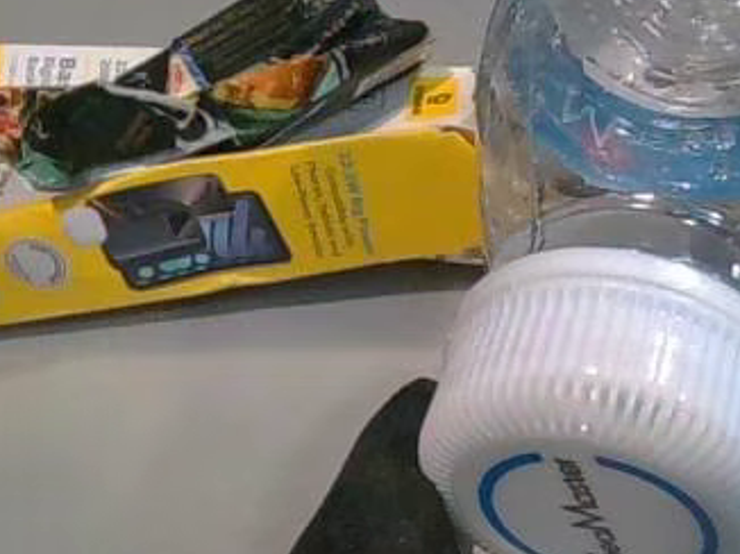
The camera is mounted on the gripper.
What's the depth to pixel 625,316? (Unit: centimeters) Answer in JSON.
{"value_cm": 7}

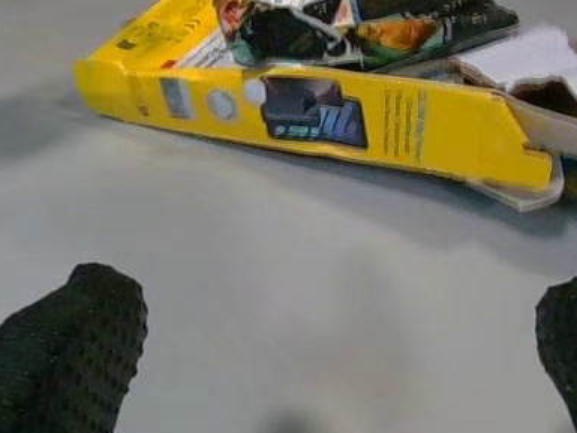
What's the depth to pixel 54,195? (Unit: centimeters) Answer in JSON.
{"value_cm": 24}

